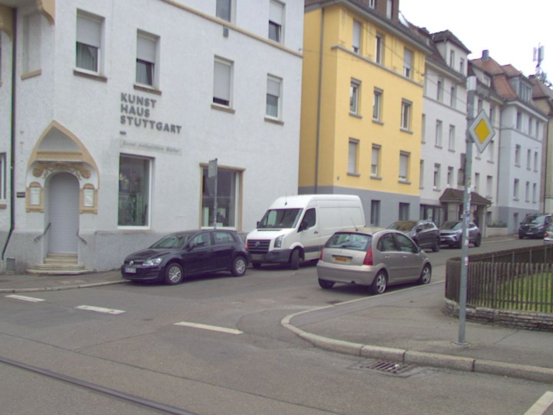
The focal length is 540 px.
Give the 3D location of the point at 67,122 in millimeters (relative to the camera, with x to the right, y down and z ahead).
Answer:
(-6280, -2463, 16003)

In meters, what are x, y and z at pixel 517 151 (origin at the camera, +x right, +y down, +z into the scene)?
(21.88, -4.89, 51.47)

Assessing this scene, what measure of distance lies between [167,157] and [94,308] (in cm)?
899

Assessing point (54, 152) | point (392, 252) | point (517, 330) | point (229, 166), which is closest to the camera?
point (517, 330)

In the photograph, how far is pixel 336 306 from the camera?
11.0 metres

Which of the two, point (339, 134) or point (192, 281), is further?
point (339, 134)

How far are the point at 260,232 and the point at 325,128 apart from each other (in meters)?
10.4

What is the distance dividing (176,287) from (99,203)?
4.37m

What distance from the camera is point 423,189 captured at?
3779 cm

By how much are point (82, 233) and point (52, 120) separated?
11.3 ft

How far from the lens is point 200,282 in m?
15.4

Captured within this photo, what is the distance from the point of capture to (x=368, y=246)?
41.7 ft

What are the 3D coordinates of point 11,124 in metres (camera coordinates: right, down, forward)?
(-8.63, -2.61, 17.25)

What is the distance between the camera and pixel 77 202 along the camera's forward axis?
56.5ft

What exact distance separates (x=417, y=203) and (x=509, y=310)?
88.6 ft

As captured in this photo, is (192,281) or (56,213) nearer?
(192,281)

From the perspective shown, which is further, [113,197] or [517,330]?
[113,197]

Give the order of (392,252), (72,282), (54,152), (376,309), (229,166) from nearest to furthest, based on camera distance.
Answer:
1. (376,309)
2. (392,252)
3. (72,282)
4. (54,152)
5. (229,166)

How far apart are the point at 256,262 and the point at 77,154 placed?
6766mm

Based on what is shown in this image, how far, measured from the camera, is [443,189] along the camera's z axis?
4040cm

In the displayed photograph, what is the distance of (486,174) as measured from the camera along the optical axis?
47349 mm

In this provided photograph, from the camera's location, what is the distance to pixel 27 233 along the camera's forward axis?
16.5 metres

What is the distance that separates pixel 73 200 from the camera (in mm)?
17223
